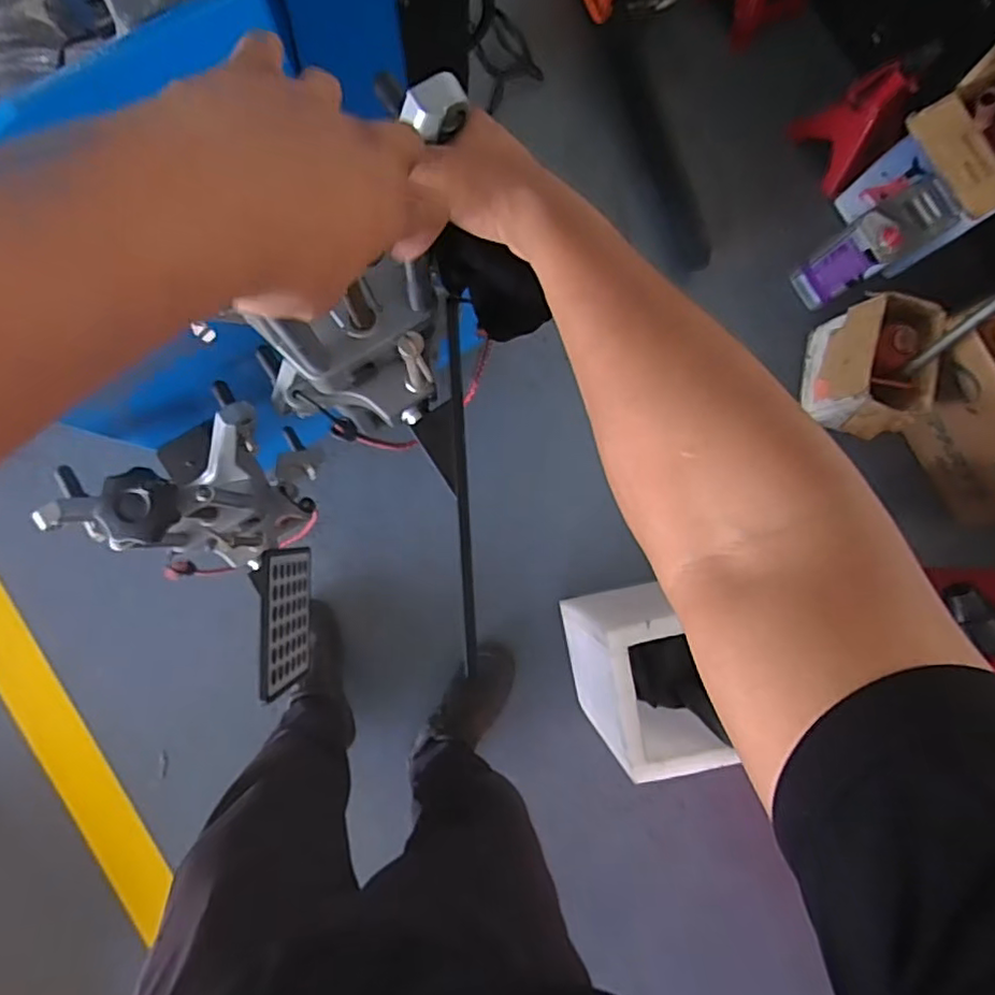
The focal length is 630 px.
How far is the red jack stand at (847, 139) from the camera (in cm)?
124.9
